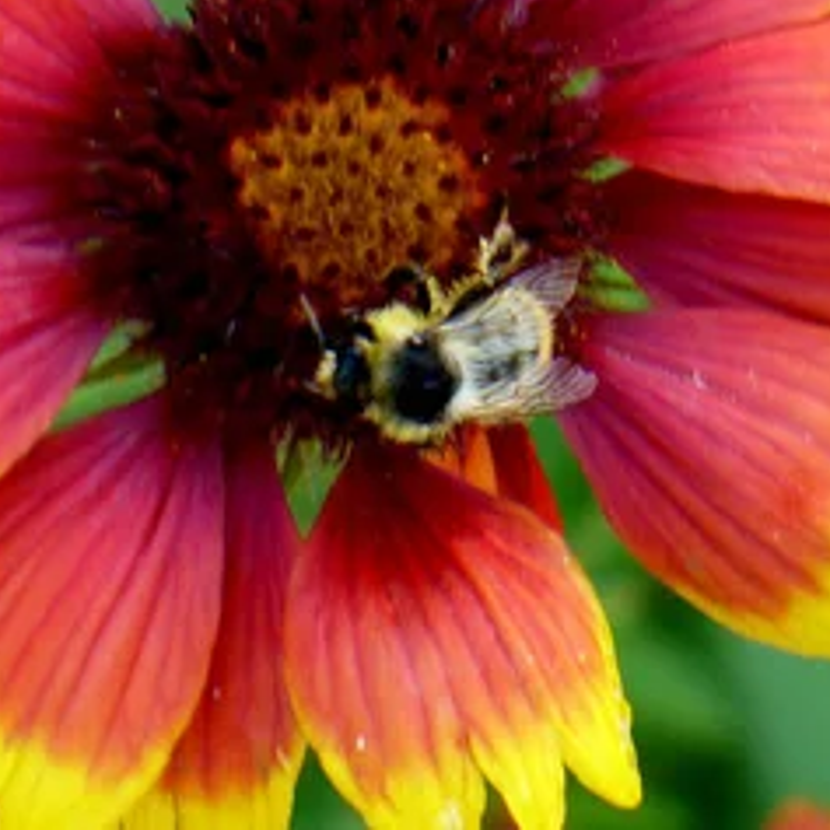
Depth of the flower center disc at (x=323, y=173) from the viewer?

around 17.6 cm

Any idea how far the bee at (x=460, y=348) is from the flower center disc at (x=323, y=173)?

around 1.2 cm

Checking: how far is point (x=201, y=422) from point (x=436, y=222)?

around 1.5 cm

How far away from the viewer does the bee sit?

around 16.9 cm

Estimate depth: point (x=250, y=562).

around 17.3 cm

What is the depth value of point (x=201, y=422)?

around 17.6 cm

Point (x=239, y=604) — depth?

around 17.2 cm

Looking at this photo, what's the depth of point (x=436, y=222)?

around 17.7 cm

